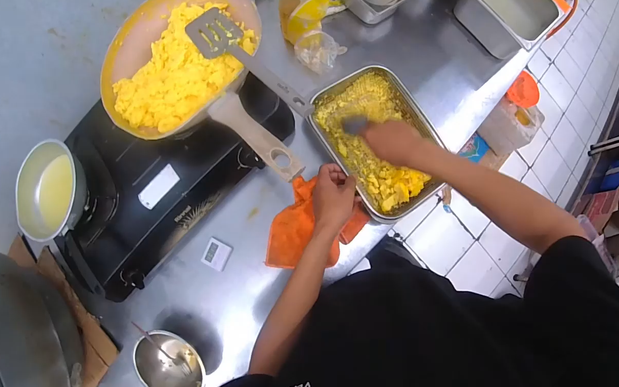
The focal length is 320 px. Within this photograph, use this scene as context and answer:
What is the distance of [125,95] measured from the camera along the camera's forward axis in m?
0.49

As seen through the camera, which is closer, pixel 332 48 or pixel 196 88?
pixel 196 88

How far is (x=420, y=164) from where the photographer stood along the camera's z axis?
17.62 inches

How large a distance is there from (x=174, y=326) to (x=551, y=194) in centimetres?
204.3

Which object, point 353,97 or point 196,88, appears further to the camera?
point 353,97

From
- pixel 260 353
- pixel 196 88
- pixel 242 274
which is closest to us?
pixel 260 353

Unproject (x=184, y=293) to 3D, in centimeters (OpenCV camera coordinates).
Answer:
(-27.7, 21.8, 62.7)

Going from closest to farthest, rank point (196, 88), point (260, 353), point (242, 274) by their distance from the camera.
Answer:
1. point (260, 353)
2. point (196, 88)
3. point (242, 274)

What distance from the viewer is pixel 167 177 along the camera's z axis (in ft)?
1.82

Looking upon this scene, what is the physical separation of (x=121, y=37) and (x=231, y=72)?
251 millimetres

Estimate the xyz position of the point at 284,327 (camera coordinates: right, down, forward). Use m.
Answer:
(-0.039, 0.194, 0.429)

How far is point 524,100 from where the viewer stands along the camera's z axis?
1.22 m

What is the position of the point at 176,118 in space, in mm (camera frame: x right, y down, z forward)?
(-227, -126, 490)

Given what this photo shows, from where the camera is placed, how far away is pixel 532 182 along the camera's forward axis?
1.53 meters

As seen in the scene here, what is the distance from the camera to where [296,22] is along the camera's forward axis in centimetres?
61.0

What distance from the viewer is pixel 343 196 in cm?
52.1

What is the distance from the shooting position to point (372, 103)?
0.67 meters

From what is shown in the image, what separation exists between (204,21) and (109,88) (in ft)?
0.70

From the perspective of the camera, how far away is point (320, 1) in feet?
1.76

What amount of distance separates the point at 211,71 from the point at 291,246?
376 millimetres

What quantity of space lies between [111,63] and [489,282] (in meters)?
1.81

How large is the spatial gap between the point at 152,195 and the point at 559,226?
0.66 m
